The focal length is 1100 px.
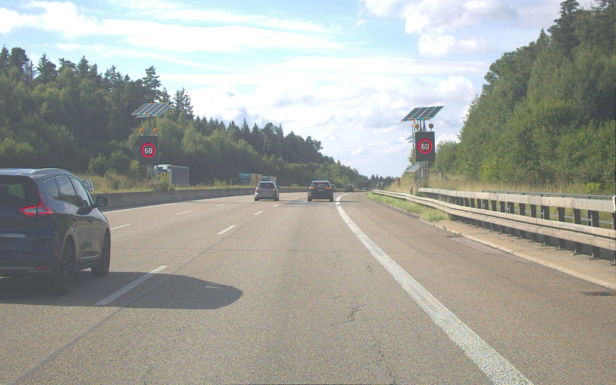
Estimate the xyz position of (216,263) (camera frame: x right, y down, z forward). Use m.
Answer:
(-1.62, 1.35, 19.87)

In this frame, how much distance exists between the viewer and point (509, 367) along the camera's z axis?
914cm

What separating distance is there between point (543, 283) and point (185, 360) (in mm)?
8686

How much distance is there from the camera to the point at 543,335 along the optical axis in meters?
11.1

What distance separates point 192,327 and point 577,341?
3904 millimetres

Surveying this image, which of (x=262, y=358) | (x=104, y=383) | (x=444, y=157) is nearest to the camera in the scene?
(x=104, y=383)

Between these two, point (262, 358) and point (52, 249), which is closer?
point (262, 358)

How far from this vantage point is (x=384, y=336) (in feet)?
35.7

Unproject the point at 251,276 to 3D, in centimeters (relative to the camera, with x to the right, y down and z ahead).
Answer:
(-87, 139, 1759)

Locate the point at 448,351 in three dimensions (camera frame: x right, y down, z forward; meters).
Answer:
(1.30, 1.48, 10.04)

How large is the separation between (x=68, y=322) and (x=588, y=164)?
236ft

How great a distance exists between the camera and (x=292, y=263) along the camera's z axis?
20231mm

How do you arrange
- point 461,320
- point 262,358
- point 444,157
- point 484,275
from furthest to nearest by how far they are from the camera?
point 444,157 → point 484,275 → point 461,320 → point 262,358

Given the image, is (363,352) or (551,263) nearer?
(363,352)

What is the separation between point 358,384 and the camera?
8321 mm

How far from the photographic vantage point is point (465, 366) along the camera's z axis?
356 inches

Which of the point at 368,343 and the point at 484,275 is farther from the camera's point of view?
the point at 484,275

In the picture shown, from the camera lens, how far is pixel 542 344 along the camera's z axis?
10.5 metres

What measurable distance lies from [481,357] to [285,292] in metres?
5.67

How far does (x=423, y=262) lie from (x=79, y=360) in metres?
12.1

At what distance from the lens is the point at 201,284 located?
53.1 feet

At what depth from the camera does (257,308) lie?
13252 millimetres

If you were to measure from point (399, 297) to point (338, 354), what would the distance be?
4726 millimetres
